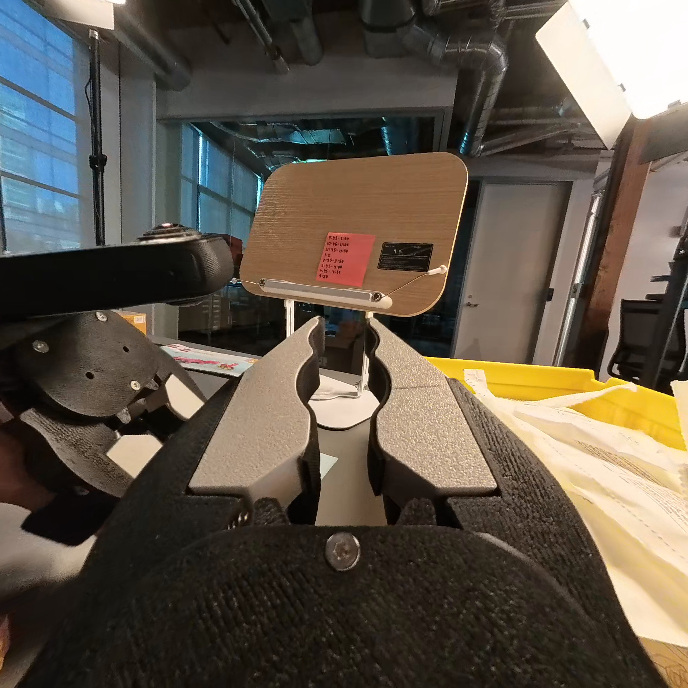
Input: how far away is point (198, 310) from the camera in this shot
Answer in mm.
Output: around 3801 millimeters
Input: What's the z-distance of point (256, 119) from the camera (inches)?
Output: around 115.4 inches
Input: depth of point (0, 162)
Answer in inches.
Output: around 92.5 inches
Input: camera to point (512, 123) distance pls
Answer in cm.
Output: around 282.0 centimeters
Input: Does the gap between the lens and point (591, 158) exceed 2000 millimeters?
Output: yes
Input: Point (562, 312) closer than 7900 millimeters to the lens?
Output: yes
